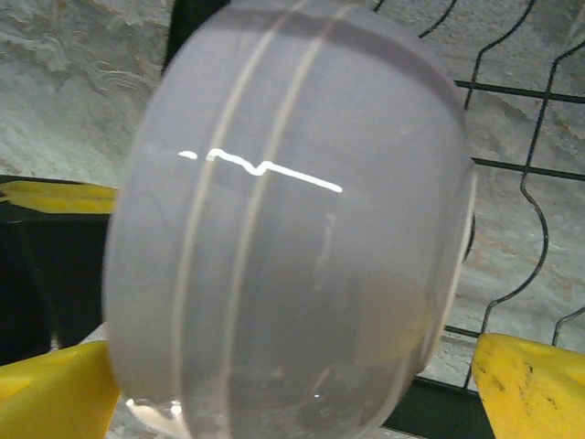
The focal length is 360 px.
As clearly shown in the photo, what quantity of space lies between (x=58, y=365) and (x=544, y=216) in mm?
233

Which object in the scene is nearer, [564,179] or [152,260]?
[152,260]

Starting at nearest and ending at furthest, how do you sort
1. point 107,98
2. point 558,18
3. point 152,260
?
point 152,260 < point 558,18 < point 107,98

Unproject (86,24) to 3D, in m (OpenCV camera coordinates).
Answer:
(-0.142, -0.134, 0.242)

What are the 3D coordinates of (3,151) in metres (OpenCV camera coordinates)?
(-0.217, -0.051, 0.264)

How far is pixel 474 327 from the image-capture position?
0.214 metres

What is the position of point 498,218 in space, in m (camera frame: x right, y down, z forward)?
(0.119, -0.001, 0.206)

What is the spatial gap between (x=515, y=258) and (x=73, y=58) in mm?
316

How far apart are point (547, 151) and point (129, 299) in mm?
223

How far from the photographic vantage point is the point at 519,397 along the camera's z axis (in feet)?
0.251

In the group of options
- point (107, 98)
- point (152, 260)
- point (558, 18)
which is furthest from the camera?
point (107, 98)

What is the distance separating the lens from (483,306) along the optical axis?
212mm

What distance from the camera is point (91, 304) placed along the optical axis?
133mm

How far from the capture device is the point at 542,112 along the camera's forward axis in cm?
19.7

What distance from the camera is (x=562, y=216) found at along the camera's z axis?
0.656ft

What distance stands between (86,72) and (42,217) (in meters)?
0.178

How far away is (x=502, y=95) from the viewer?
200 millimetres

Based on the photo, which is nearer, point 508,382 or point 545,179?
point 508,382

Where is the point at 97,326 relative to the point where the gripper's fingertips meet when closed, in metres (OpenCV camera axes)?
(-0.078, 0.006, 0.045)

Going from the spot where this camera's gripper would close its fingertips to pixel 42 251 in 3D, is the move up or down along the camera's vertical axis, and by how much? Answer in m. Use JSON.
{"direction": "up", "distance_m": 0.025}

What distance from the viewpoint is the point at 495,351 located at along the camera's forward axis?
0.084 m

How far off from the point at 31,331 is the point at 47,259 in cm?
3.1

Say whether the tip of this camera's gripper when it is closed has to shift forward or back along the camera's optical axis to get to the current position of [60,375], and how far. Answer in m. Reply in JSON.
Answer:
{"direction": "back", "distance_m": 0.022}

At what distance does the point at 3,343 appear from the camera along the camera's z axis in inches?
4.71

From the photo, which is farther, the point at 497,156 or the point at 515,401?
the point at 497,156

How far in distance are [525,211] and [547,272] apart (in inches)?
1.47

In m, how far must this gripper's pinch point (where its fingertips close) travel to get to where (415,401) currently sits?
0.169
